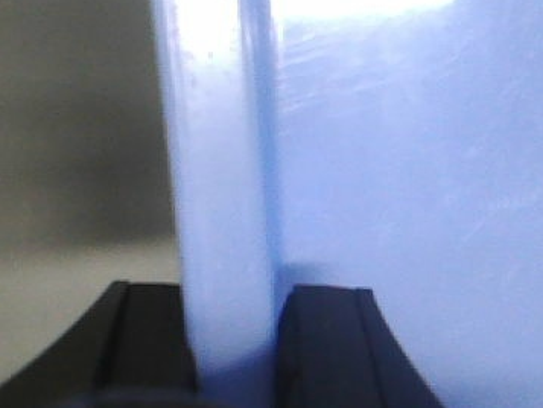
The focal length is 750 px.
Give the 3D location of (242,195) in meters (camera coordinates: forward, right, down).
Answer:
(0.101, -0.004, -0.001)

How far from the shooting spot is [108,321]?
97mm

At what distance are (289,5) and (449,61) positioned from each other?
1.25 inches

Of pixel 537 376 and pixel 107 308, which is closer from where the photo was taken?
pixel 107 308

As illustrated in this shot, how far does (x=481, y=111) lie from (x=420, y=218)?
0.023 metres

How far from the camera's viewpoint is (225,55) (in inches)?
3.75

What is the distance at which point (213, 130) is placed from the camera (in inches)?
3.87

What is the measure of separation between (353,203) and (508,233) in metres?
0.033

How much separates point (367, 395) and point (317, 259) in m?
0.063

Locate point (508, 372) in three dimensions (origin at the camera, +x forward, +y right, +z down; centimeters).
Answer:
(16.5, 5.0, 3.5)

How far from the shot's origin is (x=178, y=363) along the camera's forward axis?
0.311 ft

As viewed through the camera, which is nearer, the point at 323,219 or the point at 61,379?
the point at 61,379

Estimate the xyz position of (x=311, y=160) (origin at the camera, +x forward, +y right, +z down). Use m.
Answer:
(0.144, 0.008, -0.008)

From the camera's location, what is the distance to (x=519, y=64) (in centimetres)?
14.7

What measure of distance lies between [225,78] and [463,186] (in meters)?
0.070

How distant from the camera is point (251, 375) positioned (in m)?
0.104

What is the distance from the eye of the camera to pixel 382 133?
0.143m

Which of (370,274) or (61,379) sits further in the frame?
(370,274)

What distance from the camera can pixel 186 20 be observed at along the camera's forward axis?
0.093 m

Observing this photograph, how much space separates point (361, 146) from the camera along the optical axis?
0.471 feet
